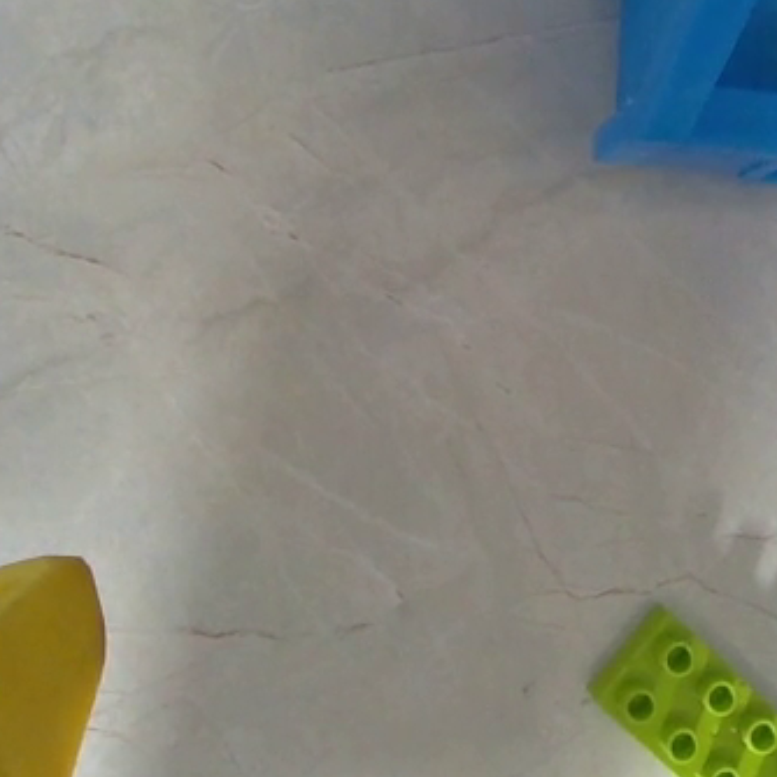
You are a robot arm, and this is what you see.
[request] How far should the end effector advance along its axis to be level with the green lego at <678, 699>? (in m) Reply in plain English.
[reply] The approach depth from the fingertips to the green lego at <678, 699> is about 0.101 m.
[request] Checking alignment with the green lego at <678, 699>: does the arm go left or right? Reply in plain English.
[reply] To reach the green lego at <678, 699>, the hand has to go right.
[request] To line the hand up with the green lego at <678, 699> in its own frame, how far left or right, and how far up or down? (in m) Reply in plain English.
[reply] Aligning the claw with the green lego at <678, 699> in gripper coordinates takes 0.060 m right and 0.142 m down.
